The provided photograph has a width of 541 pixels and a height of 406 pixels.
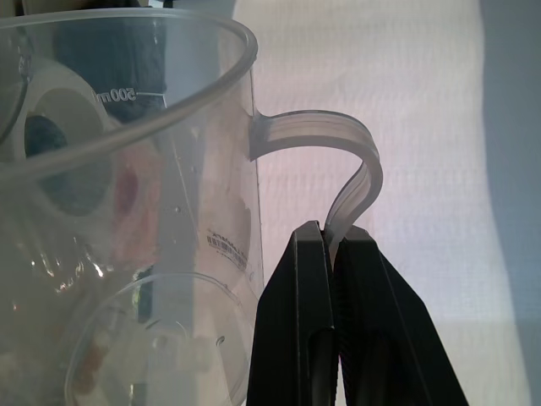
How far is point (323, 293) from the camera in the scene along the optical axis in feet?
0.220

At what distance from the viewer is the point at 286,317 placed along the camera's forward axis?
0.061 meters

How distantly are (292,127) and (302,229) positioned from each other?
0.024 meters

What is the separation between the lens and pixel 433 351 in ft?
0.197

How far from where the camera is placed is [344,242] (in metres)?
0.075

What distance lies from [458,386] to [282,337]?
1.25 inches

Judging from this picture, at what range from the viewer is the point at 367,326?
6.2cm

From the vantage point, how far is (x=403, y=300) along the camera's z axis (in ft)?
0.216

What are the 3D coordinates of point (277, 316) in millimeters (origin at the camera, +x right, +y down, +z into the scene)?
(2, 21, 61)

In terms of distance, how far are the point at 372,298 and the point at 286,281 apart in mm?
17

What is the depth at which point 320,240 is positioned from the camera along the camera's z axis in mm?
77

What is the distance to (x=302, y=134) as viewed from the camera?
7.9 centimetres

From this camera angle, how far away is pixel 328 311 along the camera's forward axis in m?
0.063

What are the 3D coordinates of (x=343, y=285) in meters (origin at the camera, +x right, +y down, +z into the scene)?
(0.017, 0.018, 0.073)

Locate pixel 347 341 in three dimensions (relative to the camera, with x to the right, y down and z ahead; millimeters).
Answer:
(17, 28, 68)
